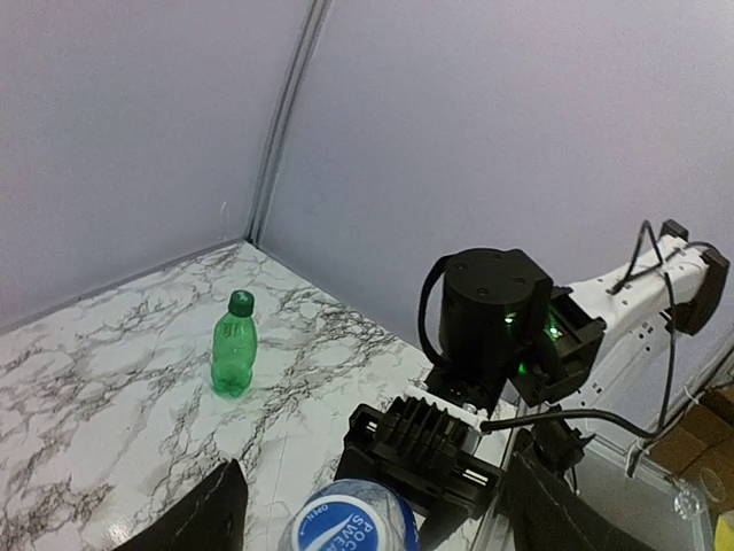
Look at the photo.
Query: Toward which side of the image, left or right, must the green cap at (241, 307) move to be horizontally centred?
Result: right
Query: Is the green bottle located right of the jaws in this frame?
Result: nope
